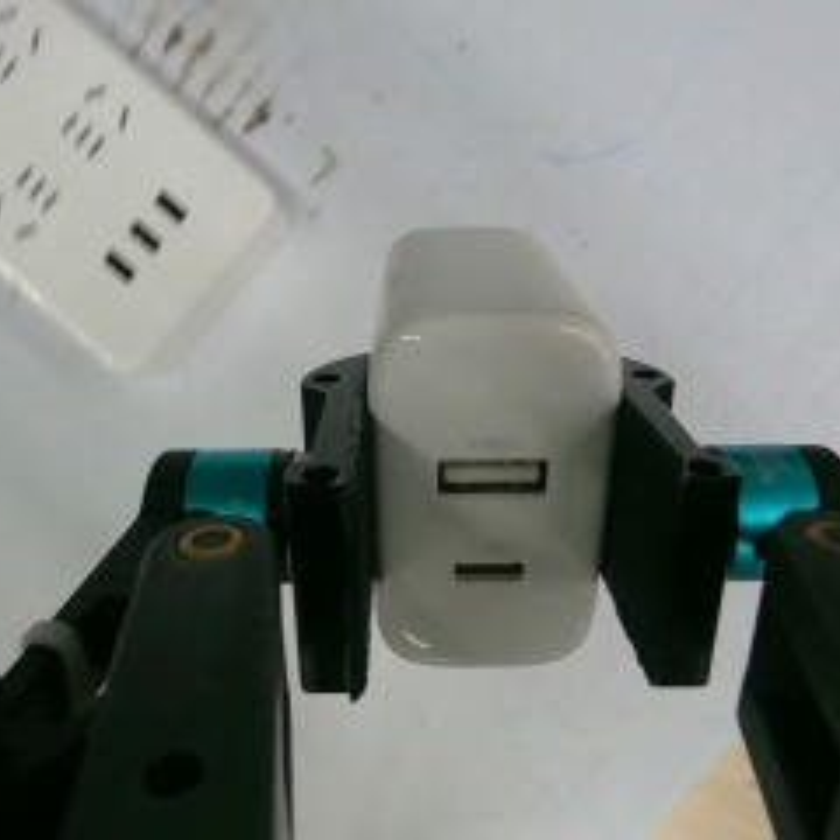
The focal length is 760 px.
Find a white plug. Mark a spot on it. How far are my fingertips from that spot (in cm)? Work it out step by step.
Where the fingertips would meet: pixel (465, 463), depth ≈ 11.2 cm
White plug: pixel (495, 365), depth ≈ 9.6 cm
Forward = object depth - fingertip depth = 9.6 - 11.2 = -1.6 cm
Right of the fingertips ≈ 0.3 cm
Down from the fingertips ≈ -1.3 cm
Total distance = sqrt(forward^2 + right^2 + down^2) = sqrt((-1.6)^2 + 0.3^2 + (-1.3)^2) = 2.1 cm
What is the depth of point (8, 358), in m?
0.30
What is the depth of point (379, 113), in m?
0.30
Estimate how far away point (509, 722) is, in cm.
30.7
